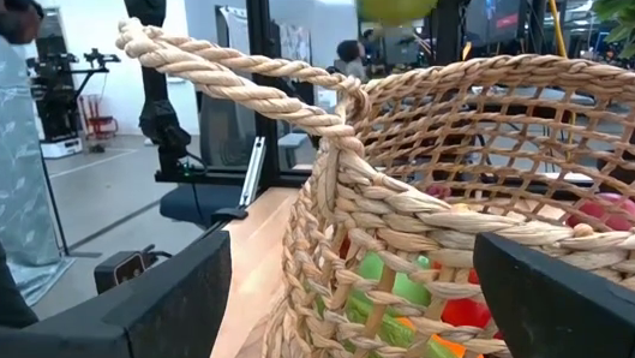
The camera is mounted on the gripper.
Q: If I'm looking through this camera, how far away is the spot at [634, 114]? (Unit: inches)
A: 11.7 inches
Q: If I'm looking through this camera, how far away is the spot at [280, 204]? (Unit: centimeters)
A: 72.9 centimeters
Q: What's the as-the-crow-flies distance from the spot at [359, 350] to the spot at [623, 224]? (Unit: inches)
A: 11.9 inches
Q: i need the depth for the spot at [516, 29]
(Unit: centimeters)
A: 96.4 centimeters
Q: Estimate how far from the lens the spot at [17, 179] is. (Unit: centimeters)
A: 208.0 centimeters
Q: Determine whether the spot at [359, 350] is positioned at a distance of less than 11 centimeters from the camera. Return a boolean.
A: false
